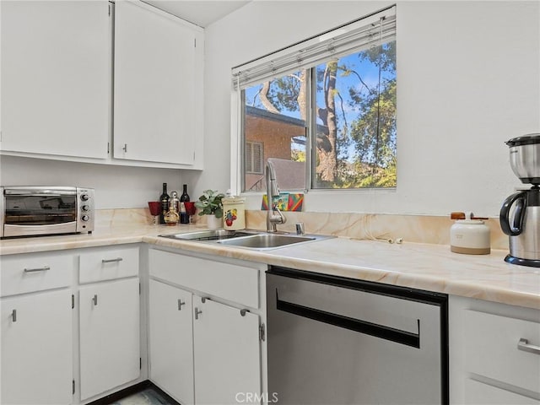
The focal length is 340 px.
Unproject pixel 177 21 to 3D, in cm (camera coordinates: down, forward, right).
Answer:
(-135, 251, -69)

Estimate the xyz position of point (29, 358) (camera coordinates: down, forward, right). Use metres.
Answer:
(0.72, 1.56, -1.11)

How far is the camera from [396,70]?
1.65 m

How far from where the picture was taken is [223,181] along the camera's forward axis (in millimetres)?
2551

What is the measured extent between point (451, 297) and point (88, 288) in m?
1.67

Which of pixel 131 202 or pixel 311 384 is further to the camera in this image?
pixel 131 202

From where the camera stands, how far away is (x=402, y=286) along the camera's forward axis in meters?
0.95

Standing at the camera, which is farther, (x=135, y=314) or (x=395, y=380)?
(x=135, y=314)

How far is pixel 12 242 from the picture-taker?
164 centimetres

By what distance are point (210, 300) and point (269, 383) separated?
0.44 meters

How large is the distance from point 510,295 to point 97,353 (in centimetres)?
186

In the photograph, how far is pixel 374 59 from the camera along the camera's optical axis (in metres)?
1.81

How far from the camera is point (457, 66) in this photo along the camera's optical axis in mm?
1444

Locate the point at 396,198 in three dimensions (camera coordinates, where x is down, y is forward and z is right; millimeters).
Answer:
(-18, 1639, 613)

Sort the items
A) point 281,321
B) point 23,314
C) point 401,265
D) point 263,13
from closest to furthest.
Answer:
point 401,265, point 281,321, point 23,314, point 263,13

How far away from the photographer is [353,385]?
1050mm

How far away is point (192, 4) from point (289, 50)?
2.81ft

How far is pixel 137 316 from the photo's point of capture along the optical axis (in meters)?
1.94

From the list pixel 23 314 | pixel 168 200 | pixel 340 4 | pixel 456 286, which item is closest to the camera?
pixel 456 286

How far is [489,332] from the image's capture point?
808mm

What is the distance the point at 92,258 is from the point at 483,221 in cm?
183

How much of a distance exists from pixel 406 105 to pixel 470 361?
1.16 metres

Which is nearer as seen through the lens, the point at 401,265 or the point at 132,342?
the point at 401,265
